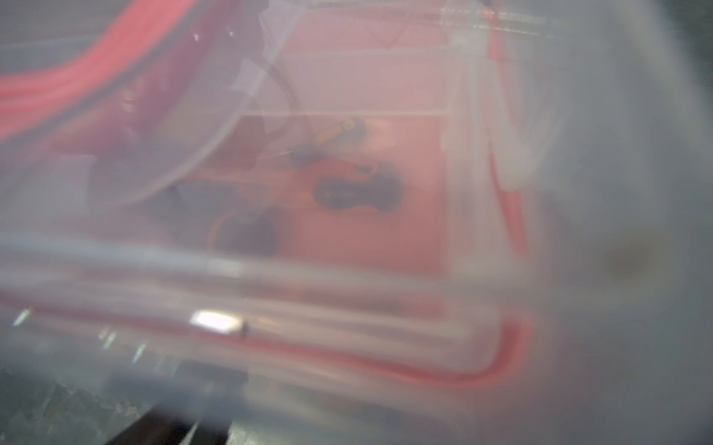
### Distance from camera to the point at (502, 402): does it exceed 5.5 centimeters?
yes

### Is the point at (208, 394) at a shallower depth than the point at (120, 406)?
yes

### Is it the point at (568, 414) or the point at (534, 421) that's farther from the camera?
It's the point at (568, 414).

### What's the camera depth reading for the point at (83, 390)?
It's about 14.8 centimeters away.

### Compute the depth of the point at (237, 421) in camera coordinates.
It's about 13.8 centimeters away.

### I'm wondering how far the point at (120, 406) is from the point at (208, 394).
Roughly 11.9 centimeters in a straight line.

